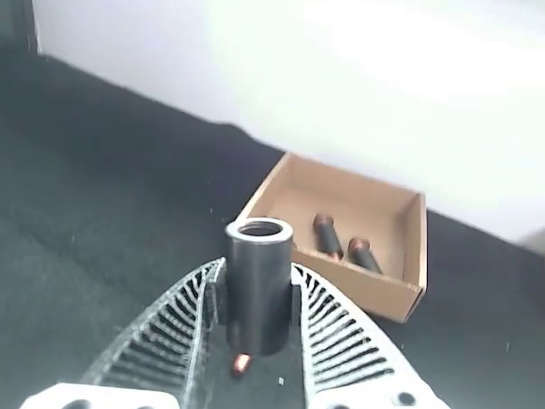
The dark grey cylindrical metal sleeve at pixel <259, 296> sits 4.8 in from the camera.
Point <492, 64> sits 15.5 in from the camera.
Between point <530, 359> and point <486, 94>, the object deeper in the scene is point <486, 94>.
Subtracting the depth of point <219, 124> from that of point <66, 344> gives -11.3 in.
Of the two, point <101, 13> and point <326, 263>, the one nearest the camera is point <326, 263>.
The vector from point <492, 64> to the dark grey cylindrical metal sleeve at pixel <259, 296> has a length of 14.9 in.
